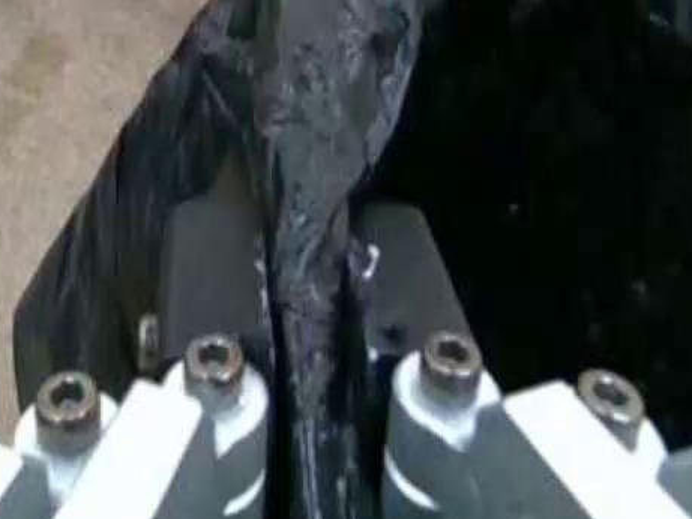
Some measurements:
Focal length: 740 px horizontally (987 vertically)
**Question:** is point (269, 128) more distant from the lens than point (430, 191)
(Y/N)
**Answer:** N

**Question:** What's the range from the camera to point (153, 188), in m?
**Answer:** 0.141 m

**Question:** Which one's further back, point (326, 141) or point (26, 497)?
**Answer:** point (326, 141)

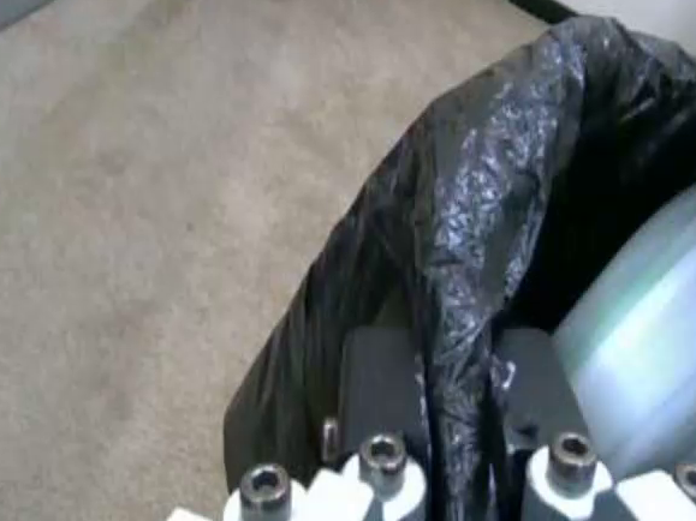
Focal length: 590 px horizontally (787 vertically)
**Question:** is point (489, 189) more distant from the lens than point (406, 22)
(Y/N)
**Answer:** N

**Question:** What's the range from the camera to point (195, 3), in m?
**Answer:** 0.951 m

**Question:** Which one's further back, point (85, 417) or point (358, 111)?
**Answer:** point (358, 111)

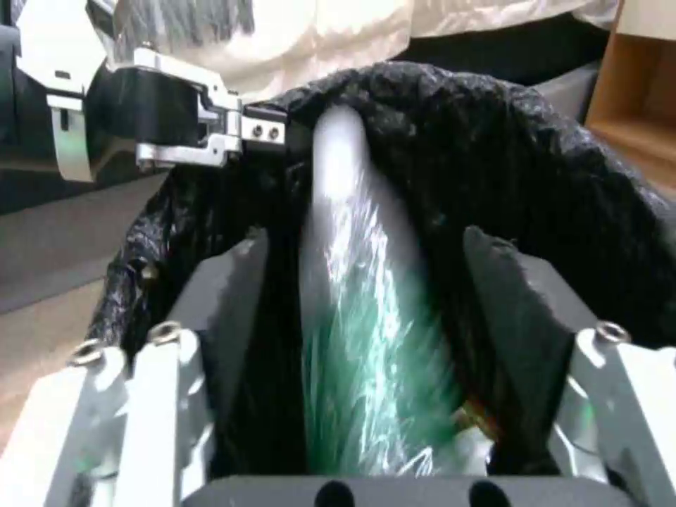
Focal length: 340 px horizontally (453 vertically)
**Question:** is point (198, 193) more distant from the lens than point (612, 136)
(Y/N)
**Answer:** N

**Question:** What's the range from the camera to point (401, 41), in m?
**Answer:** 0.722 m

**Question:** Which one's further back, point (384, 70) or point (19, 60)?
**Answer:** point (384, 70)

